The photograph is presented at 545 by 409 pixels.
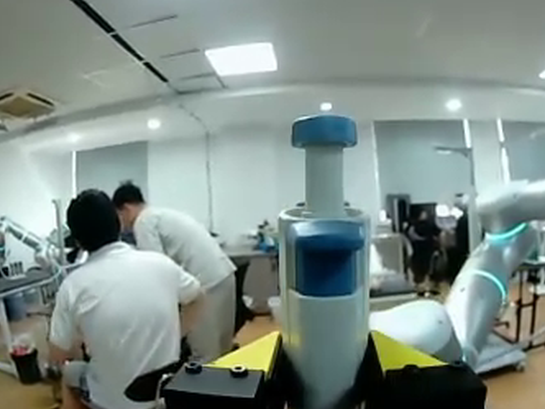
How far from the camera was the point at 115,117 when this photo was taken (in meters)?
3.998

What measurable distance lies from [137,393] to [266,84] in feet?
11.103

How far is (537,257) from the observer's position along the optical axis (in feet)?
6.471

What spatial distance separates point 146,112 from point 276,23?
2.264m

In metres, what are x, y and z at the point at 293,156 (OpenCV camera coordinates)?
(0.311, -0.731, 5.338)

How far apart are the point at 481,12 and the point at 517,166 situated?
4.160 meters

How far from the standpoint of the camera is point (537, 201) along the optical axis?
1.728 ft

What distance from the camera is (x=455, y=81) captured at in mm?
3595

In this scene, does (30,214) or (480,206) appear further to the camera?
(30,214)

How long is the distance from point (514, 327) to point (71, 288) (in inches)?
128.53

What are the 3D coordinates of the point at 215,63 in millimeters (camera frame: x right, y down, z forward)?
(-550, -1290, 3011)

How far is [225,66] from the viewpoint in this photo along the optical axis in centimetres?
309.8

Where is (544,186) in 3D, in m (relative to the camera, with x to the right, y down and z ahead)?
(0.515, -0.035, 0.519)

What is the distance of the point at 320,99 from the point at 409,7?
201.9 cm

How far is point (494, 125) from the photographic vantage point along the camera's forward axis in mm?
5184

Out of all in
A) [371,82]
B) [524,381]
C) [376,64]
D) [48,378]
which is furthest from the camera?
[371,82]

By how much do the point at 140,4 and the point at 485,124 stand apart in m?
5.669

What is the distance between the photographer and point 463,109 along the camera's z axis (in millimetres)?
4567

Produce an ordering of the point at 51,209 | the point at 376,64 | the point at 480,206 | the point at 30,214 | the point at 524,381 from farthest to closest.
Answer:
the point at 51,209, the point at 30,214, the point at 376,64, the point at 524,381, the point at 480,206

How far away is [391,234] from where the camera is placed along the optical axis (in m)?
4.807

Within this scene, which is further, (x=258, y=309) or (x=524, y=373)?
(x=258, y=309)

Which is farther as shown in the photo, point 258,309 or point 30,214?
point 30,214

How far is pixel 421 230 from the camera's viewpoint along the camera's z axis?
435.1cm
